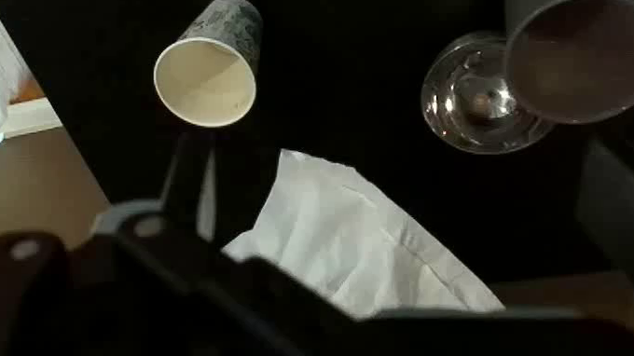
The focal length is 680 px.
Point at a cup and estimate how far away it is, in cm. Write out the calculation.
Position in the image: (204, 70)
Edges: (174, 113), (261, 24)
Span in the image = sqrt((261 - 174)**2 + (113 - 24)**2) = 124 px
Actual span ~ 11.4 cm
Distance from the camera = focal length * actual span / span in the image = 680 * 11.4 / 124 = 62.5 cm
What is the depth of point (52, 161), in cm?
146.9
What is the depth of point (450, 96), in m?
0.619
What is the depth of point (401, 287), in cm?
44.4
